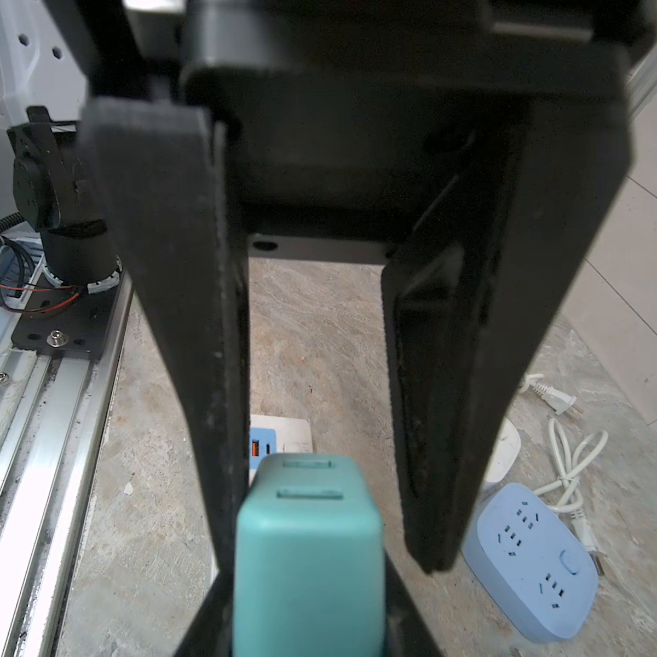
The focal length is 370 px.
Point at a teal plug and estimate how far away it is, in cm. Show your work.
Location: (309, 557)
Edge pixels: (235, 554), (384, 554)
Size in pixels = 384 − 235 = 149 px
Actual size ≈ 2.4 cm
Depth = focal length × actual size / size in pixels = 370 × 2.4 / 149 = 6.0 cm
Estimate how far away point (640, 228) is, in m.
0.60
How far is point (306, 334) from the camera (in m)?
0.44
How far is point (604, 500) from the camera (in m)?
0.42
